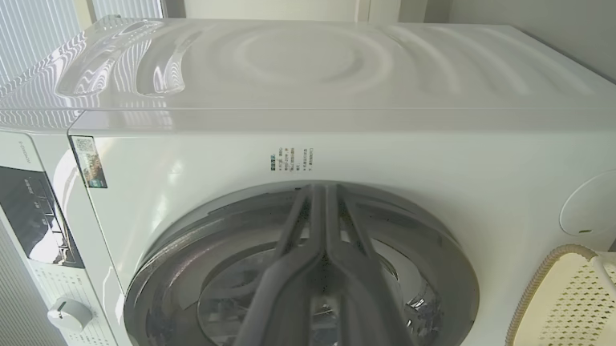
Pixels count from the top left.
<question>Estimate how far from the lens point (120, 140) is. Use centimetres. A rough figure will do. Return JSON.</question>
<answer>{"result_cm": 40}</answer>
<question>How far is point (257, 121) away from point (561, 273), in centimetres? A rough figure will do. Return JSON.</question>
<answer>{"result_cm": 45}</answer>
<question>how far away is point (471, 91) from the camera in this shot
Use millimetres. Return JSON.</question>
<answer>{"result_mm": 500}</answer>
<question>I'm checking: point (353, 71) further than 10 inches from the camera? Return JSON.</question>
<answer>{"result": true}</answer>
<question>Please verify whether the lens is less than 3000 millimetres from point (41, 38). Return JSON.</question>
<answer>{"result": true}</answer>
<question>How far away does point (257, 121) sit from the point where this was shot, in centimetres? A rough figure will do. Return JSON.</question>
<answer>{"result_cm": 42}</answer>
